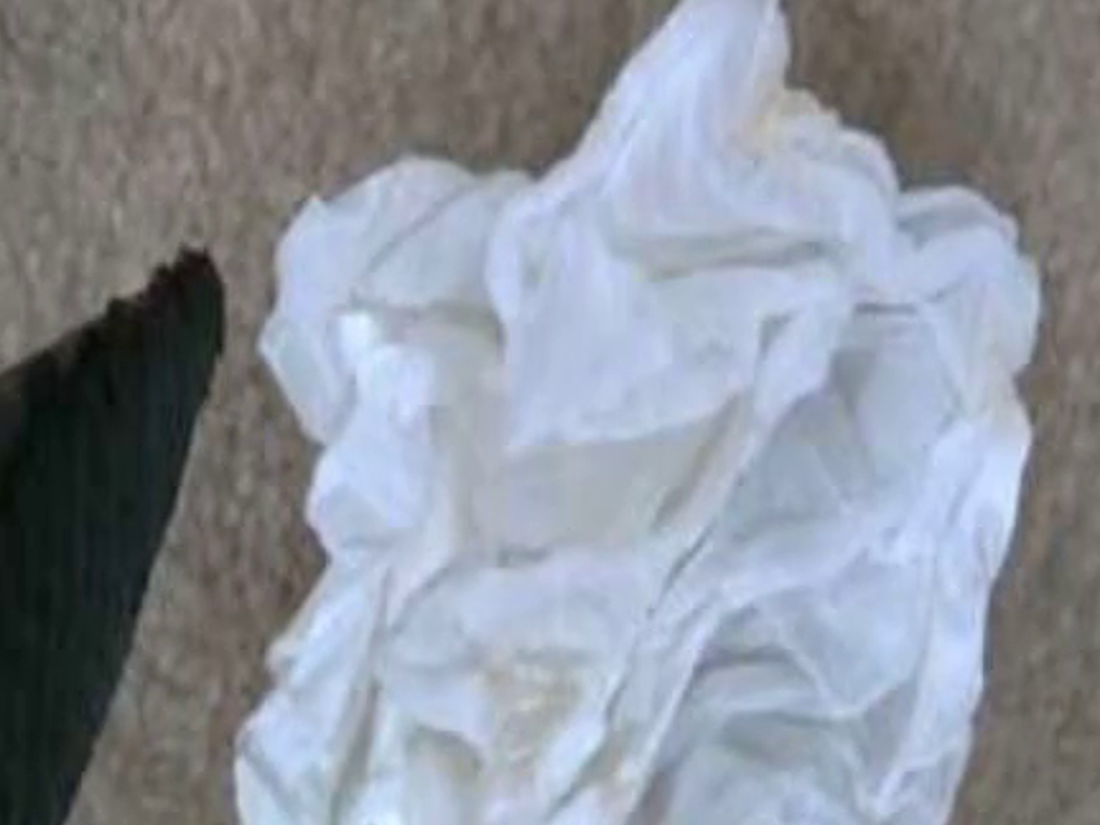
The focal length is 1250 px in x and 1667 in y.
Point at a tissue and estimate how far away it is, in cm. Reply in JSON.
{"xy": [632, 530], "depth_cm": 12.8}
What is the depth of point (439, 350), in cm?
12.5
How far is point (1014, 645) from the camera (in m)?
0.151
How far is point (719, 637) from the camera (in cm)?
13.2
